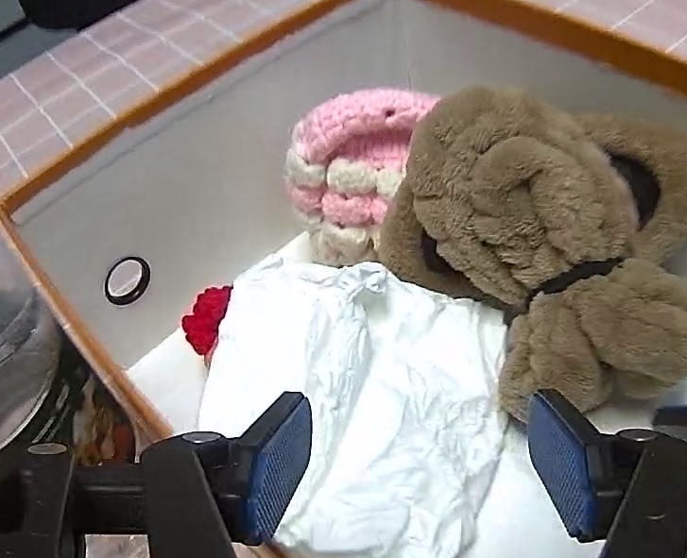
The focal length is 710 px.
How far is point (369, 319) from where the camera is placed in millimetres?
254

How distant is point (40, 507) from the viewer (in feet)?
0.246

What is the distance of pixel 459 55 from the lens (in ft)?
0.999

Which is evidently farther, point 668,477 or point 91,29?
point 91,29

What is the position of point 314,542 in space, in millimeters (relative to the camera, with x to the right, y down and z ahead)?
(-11, 85, 219)

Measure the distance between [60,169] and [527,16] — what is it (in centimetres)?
19.0

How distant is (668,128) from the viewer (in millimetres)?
240

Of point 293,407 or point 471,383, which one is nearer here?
point 293,407

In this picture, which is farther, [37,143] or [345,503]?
[37,143]

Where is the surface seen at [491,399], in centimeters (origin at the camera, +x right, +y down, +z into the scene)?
(5.3, 4.5, 25.2)

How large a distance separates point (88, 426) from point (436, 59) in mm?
225

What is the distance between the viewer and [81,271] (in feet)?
0.893

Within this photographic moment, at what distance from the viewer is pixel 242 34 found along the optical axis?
0.508m

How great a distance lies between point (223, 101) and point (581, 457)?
219 millimetres

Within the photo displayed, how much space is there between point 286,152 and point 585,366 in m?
0.162

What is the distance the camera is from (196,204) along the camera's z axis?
296 mm

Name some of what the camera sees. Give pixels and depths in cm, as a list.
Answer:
- orange-rimmed box (190, 90): 26.6 cm
- white crumpled cloth (379, 411): 23.7 cm

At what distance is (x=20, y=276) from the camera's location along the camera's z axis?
0.169 meters
